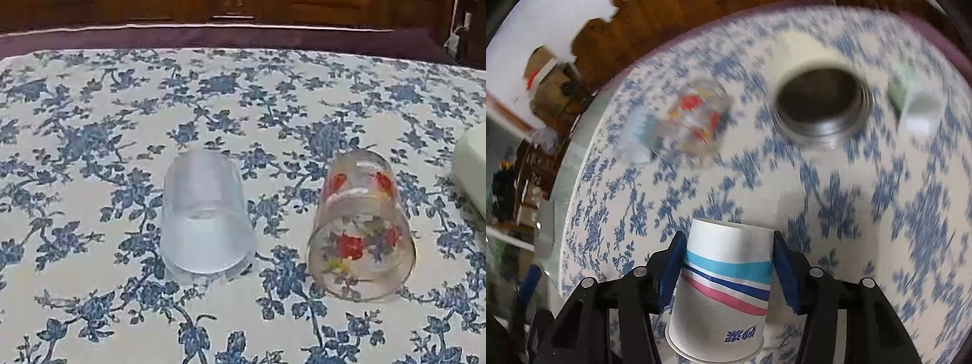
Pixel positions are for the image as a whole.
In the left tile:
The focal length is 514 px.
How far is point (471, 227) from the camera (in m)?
0.40
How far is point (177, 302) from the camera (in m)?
0.31
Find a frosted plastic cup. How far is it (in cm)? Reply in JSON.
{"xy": [204, 222], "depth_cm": 30.9}
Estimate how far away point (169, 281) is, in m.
0.32
